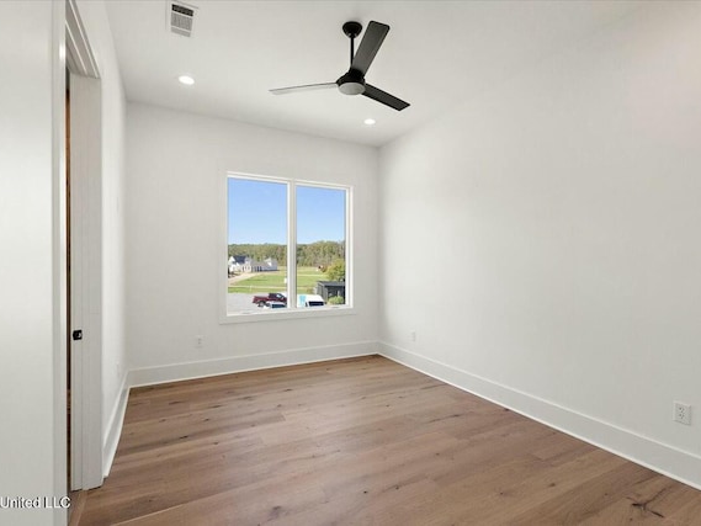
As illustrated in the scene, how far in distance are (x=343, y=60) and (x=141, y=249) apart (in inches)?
103

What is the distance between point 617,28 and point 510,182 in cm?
122

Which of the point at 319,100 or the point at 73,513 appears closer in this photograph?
the point at 73,513

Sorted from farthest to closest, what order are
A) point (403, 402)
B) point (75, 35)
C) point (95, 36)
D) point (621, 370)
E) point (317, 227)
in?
point (317, 227)
point (403, 402)
point (621, 370)
point (95, 36)
point (75, 35)

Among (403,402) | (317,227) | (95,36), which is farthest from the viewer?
(317,227)

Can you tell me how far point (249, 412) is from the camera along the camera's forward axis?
3090mm

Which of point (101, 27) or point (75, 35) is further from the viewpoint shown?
point (101, 27)

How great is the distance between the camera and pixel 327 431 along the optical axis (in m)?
2.74

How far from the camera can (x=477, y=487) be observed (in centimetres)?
207

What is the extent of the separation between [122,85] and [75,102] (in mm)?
1570

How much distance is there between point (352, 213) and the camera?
4930 millimetres

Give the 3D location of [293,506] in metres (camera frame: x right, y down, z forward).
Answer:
(-0.29, 1.26, 1.91)

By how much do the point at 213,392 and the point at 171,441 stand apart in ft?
3.11

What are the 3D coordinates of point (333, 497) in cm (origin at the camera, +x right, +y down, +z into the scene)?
(-9, 126, 199)

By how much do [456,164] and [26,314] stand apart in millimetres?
3623

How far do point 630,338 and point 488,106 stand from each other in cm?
226

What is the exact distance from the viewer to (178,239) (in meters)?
3.90

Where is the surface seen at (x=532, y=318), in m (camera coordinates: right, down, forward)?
(1.50, 0.45, 3.01)

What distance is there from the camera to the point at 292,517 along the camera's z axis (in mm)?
1830

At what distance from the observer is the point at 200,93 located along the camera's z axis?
11.5ft

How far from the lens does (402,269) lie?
463 cm

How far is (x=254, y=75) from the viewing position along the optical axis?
3183mm

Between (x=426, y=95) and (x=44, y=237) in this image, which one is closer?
(x=44, y=237)
